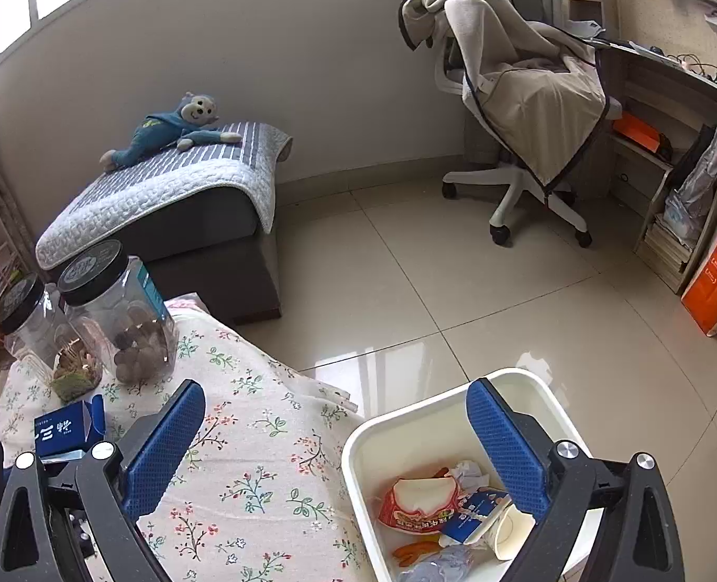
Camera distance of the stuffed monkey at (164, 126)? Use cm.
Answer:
66.7
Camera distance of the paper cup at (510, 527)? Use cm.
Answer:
29.6
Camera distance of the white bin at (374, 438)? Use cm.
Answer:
28.9
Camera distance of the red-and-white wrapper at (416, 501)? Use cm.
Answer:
35.9
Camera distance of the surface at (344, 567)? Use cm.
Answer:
19.0
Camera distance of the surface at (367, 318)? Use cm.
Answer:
74.8
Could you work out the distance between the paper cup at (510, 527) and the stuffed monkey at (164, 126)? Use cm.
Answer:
109.3
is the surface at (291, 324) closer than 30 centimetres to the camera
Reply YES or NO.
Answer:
NO
